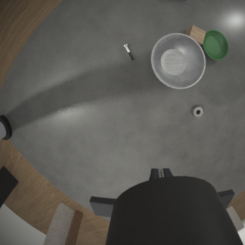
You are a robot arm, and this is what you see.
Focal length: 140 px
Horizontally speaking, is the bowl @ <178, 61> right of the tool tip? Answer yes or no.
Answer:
yes
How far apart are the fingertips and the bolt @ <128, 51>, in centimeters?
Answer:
My estimate: 24.5cm.
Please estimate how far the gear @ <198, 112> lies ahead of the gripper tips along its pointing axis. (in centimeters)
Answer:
21.3cm forward.
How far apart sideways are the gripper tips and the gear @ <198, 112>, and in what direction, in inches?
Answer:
It comes to 4.8in to the right.
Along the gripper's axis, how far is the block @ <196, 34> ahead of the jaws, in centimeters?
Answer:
Roughly 17.6cm ahead of the tips.
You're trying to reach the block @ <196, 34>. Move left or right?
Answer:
Confirmed: right.
